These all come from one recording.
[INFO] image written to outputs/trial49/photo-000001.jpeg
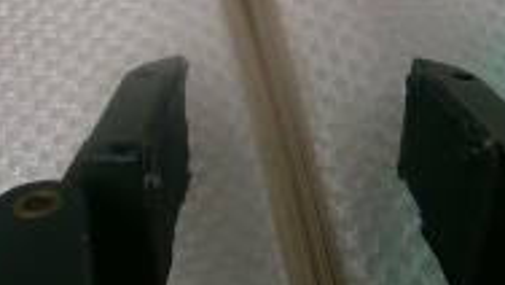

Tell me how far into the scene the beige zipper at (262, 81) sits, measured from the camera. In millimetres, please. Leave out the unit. 127
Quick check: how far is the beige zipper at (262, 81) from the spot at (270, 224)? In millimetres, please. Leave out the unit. 30
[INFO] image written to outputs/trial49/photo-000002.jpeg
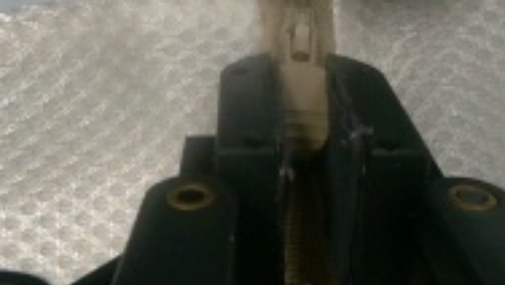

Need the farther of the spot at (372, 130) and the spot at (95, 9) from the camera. spot at (95, 9)
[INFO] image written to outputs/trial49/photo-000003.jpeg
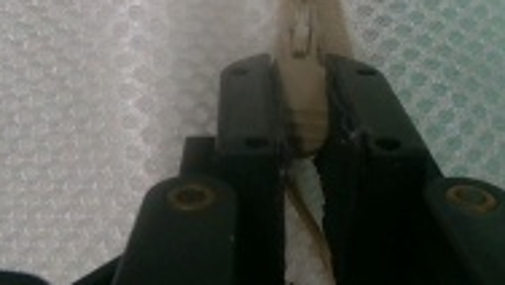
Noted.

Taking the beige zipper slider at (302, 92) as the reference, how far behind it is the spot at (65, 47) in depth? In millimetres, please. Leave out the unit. 24
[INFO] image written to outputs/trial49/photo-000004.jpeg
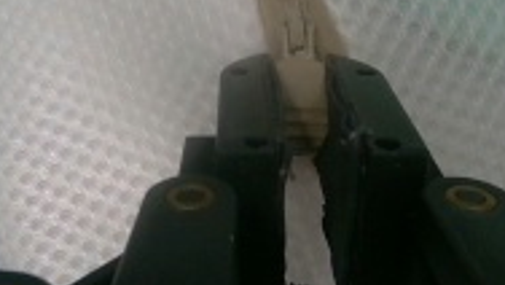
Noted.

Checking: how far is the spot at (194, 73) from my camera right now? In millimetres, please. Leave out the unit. 139
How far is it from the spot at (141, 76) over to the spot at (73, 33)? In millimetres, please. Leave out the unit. 20
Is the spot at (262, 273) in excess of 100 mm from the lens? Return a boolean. false
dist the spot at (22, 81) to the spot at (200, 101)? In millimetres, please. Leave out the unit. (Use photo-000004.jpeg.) 44
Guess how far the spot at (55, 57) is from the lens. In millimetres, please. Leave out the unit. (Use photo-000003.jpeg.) 124
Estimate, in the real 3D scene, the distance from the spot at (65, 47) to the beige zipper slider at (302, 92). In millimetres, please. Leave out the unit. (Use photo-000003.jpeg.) 56
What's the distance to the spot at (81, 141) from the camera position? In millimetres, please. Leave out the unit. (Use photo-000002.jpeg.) 116
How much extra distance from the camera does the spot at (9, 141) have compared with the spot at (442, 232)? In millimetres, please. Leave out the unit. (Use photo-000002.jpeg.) 47
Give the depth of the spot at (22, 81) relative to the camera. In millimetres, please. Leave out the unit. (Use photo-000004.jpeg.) 140
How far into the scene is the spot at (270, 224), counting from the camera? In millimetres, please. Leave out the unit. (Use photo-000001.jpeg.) 123
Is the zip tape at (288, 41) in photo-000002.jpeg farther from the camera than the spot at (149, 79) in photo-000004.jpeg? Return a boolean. false
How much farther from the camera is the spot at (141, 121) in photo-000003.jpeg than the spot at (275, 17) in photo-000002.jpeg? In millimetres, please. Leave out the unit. 26
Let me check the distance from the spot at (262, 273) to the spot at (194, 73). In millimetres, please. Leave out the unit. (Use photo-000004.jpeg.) 71
